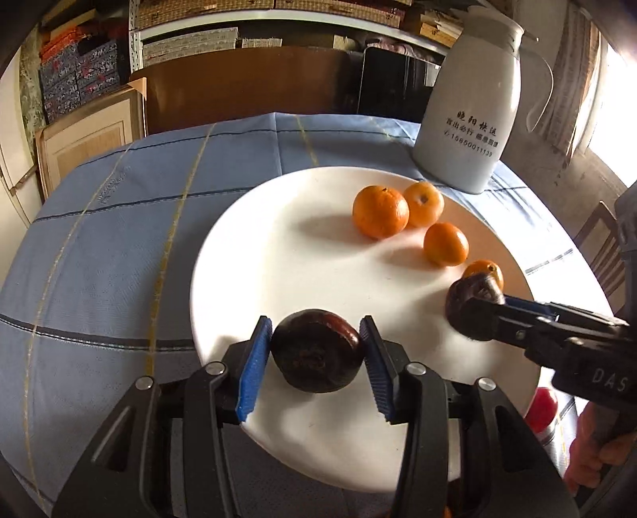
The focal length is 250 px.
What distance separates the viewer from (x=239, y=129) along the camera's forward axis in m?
0.348

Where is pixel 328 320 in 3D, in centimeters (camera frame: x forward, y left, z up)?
(10.3, -0.6, -2.5)

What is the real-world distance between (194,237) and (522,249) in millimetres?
381

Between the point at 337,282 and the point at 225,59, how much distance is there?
0.974 m

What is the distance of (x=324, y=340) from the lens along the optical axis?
99mm

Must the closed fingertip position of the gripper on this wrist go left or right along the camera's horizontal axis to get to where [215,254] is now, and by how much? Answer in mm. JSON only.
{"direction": "left", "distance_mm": 60}

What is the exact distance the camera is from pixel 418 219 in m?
0.205

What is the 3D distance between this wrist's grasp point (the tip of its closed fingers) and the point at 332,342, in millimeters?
32

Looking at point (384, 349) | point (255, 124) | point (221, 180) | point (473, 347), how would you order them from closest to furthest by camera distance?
point (384, 349) → point (473, 347) → point (221, 180) → point (255, 124)

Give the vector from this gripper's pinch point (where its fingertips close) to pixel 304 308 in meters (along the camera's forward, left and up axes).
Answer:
(0.025, 0.007, 0.005)

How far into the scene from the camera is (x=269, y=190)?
0.618 ft

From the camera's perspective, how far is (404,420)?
6.4cm

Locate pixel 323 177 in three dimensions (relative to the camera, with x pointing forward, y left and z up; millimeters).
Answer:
(217, -8, 78)

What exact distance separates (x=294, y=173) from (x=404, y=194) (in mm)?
103

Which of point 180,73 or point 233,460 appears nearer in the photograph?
point 233,460

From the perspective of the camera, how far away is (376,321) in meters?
0.155

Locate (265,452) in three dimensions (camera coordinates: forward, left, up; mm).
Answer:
(101, 27, -102)

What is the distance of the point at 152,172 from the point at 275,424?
326 mm

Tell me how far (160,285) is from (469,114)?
38.9 cm

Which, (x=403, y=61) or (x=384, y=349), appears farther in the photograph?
(x=403, y=61)

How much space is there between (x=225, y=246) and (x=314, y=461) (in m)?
0.131

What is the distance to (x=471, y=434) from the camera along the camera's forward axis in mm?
51

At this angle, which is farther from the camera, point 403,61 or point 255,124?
point 403,61

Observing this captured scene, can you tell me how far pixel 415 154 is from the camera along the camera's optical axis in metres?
0.338

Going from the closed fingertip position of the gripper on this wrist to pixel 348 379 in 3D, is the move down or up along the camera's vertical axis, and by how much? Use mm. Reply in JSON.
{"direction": "down", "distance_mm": 18}

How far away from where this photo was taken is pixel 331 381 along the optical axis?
100 mm

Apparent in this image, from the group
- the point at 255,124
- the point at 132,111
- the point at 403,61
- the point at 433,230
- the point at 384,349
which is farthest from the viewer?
the point at 403,61
